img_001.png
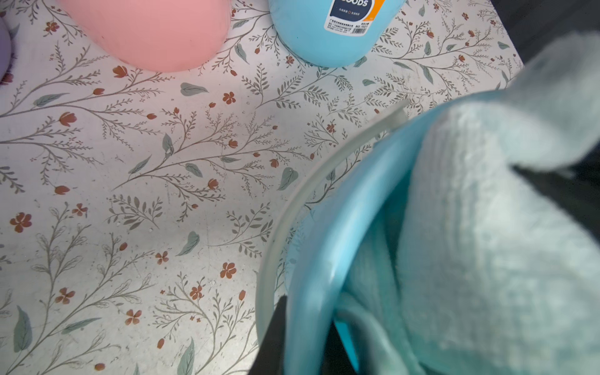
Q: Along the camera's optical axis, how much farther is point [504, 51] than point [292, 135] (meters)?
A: 0.145m
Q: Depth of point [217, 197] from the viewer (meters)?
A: 0.244m
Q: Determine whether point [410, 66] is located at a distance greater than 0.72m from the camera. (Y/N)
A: N
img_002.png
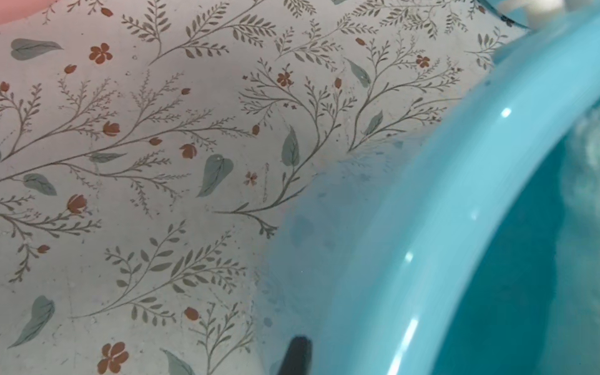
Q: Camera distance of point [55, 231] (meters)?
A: 0.288m
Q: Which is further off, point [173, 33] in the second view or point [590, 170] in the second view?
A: Point [173, 33] in the second view
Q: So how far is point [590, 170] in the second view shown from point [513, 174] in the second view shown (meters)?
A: 0.022m
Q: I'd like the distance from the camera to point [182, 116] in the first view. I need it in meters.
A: 0.256m
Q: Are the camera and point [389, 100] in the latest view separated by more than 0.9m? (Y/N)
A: N
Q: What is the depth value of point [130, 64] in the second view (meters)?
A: 0.326m
